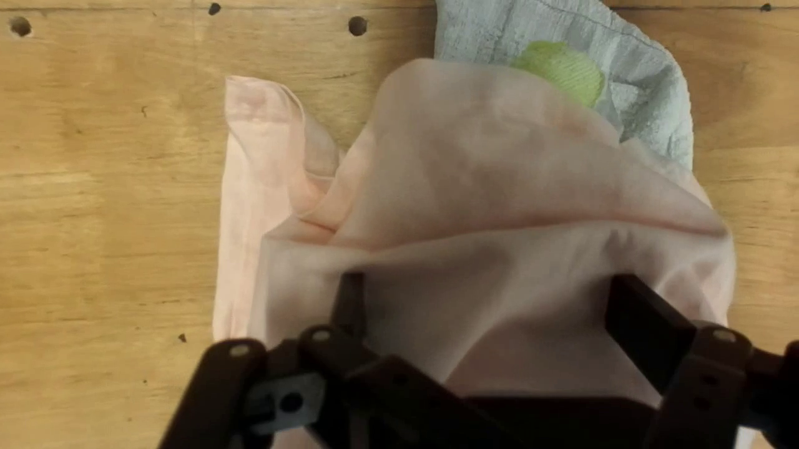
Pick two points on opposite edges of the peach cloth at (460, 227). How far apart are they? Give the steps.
Actual span ≈ 21.5 cm
Edges: (222, 214), (732, 243)
Span in the image = sqrt((732 - 222)^2 + (243 - 214)^2) = 511 px
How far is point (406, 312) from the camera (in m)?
0.15
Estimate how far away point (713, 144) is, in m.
0.25
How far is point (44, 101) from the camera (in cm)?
22.1
